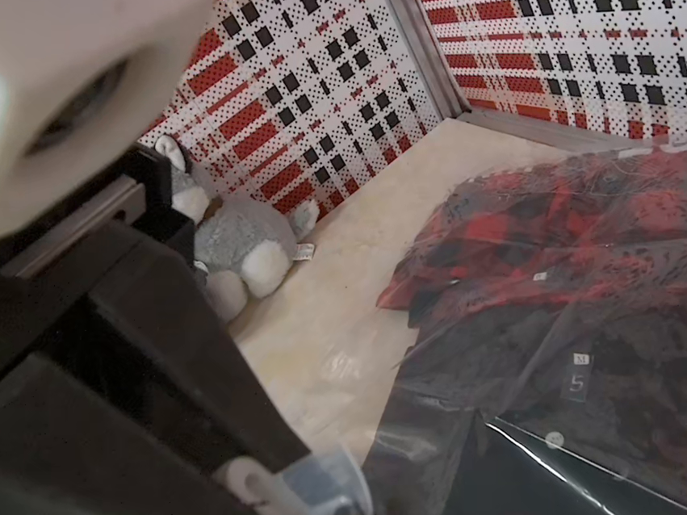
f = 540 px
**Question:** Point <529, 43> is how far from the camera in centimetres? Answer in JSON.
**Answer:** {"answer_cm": 64.6}

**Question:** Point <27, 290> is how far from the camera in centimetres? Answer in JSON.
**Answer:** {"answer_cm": 11.3}

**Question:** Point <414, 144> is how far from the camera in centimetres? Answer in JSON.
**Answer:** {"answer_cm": 82.5}

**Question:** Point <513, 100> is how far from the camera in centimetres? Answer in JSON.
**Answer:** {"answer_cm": 75.1}

